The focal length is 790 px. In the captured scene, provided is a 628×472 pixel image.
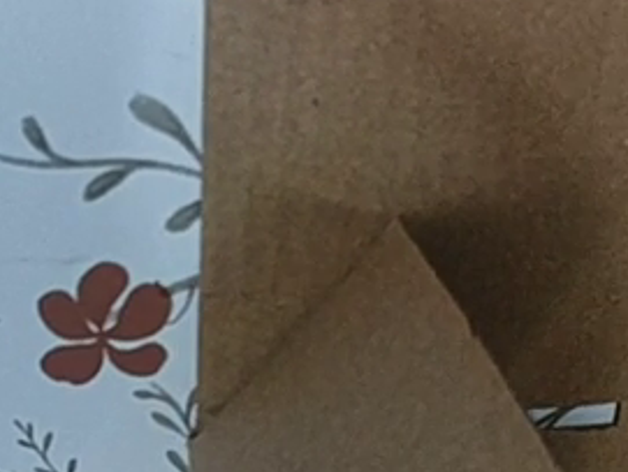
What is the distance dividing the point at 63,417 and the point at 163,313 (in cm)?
2.1

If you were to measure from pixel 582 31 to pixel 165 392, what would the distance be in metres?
0.07

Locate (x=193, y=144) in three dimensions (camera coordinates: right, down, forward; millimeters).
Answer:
(-14, -11, 92)

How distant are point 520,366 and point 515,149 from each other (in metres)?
0.03

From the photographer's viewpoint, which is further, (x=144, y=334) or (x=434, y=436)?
(x=144, y=334)

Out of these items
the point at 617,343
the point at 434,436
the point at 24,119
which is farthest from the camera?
the point at 617,343

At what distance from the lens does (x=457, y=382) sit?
0.226ft

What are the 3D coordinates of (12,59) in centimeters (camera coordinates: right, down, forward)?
(-3.4, -2.1, 8.5)

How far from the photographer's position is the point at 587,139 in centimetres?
10.0

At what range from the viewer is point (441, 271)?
0.337 feet

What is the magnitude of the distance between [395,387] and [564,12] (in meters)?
0.05

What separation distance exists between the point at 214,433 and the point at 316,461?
0.03 meters

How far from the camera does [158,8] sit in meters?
0.09

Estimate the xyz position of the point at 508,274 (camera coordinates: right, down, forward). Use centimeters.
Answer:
(2.6, 0.5, 10.4)

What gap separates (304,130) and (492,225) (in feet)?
0.09

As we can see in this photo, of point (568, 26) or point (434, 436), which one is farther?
point (568, 26)

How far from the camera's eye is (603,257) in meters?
0.11

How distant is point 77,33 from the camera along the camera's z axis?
86 millimetres

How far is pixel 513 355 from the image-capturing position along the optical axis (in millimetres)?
109

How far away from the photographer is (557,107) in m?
0.10

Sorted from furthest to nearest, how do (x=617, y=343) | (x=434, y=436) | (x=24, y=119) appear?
(x=617, y=343)
(x=24, y=119)
(x=434, y=436)

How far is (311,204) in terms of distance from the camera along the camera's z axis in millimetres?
97
